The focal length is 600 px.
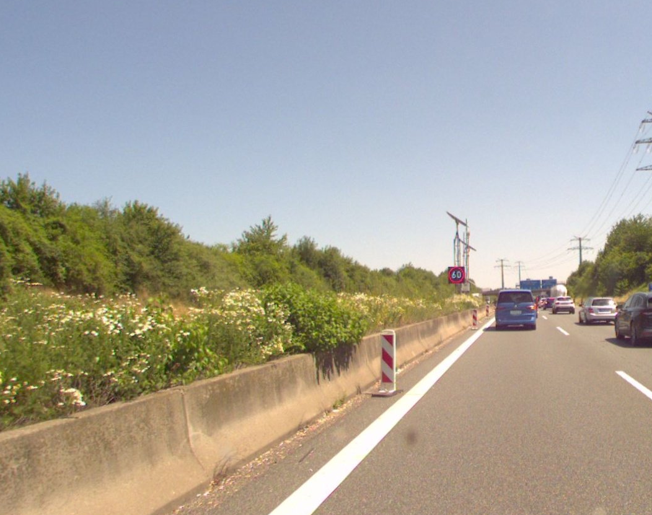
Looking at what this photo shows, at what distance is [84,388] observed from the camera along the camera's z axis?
496cm

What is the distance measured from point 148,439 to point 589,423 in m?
4.53

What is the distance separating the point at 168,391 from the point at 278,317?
2.71 metres

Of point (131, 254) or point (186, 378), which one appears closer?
point (186, 378)

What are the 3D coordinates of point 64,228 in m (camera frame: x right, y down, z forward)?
(-15.31, -1.59, 44.15)

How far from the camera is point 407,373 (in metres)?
12.0

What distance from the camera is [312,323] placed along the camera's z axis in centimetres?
862

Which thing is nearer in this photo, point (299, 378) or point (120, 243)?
point (299, 378)

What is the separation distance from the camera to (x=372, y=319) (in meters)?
12.5

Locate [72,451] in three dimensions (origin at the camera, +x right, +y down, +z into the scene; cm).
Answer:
(-145, 118, 420)

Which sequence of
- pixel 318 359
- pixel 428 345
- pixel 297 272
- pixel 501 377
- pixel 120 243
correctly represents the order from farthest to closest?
1. pixel 297 272
2. pixel 120 243
3. pixel 428 345
4. pixel 501 377
5. pixel 318 359

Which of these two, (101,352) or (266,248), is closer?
(101,352)

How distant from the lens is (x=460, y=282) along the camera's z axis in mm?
39143

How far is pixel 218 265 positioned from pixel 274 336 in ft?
176

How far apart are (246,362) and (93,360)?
1.99 meters

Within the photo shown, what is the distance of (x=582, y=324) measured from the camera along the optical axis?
28.8 m

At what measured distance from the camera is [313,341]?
8.52 m

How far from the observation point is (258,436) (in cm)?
635

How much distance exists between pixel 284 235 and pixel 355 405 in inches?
2815

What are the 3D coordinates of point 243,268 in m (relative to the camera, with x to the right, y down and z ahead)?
(-7.57, 1.22, 67.38)

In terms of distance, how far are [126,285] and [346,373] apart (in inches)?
1643

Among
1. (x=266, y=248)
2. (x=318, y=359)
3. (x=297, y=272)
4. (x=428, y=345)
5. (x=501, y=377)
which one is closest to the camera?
(x=318, y=359)

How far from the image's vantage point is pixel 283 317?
8230 millimetres
